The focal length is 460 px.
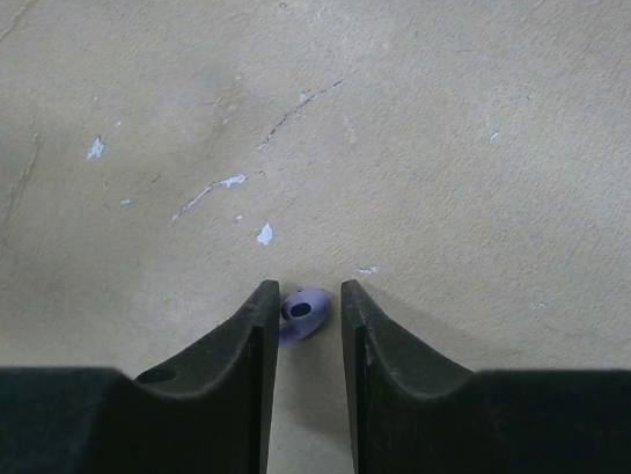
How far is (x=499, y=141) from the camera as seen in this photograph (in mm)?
146

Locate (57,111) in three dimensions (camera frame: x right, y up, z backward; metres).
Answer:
(-0.096, 0.047, -0.168)

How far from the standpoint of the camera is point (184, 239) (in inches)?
6.36

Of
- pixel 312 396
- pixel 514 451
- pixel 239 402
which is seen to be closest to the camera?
pixel 514 451

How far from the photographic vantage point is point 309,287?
0.488 ft

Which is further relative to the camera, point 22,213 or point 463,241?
point 22,213

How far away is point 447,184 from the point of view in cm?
14.8

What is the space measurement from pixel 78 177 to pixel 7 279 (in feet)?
0.162

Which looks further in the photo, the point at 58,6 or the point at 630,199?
the point at 58,6

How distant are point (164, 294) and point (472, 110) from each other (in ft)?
0.403

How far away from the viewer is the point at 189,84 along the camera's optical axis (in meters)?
0.161

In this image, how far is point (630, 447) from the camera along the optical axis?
0.102 feet

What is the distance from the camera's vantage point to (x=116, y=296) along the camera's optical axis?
166 millimetres

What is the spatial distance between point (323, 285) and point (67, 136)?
11.0 centimetres

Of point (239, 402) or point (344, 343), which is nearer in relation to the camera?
point (239, 402)

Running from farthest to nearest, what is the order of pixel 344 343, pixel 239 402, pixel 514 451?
pixel 344 343 > pixel 239 402 > pixel 514 451

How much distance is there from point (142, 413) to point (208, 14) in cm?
15.4

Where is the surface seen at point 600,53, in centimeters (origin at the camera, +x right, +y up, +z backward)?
(8.9, 5.7, -14.1)

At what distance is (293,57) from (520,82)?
74mm

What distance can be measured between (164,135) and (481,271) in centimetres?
11.8

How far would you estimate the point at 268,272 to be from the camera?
0.516 ft

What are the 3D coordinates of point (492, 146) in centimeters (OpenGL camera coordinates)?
(5.7, 2.9, -14.6)

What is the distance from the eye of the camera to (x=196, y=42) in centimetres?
16.0
